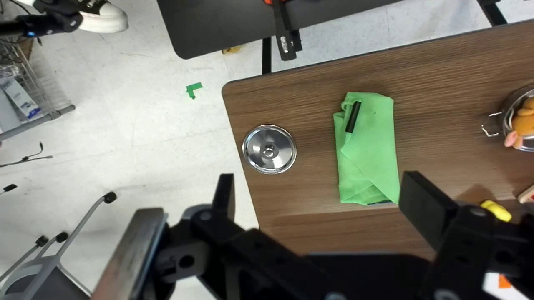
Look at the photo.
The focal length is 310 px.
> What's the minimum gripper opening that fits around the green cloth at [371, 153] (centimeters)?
9.7 cm
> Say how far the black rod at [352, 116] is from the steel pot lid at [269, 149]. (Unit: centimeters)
16.2 cm
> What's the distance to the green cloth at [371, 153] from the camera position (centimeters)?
52.1 cm
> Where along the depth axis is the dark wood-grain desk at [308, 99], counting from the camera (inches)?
20.5 in
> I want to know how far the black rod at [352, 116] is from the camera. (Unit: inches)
19.4 in
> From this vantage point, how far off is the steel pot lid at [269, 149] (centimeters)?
56.8 cm
